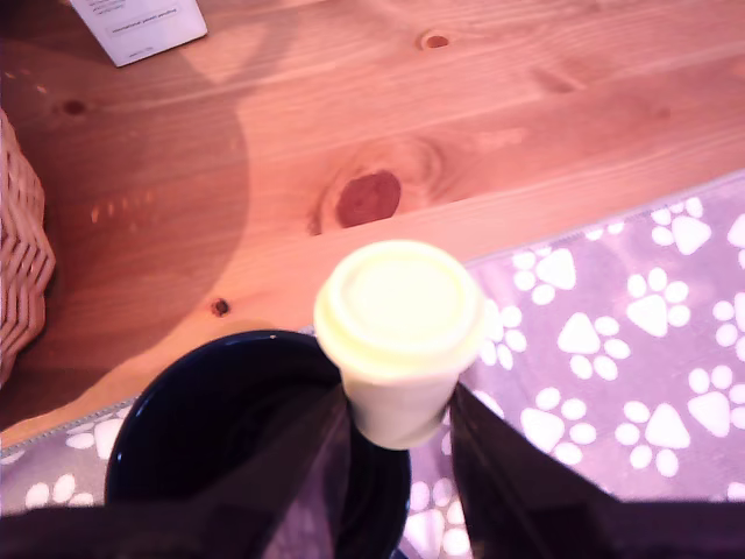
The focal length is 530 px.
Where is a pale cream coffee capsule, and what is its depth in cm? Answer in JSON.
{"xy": [399, 319], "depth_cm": 9.5}
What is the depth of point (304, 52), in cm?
27.7
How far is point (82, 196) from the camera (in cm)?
25.4
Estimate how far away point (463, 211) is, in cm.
25.2
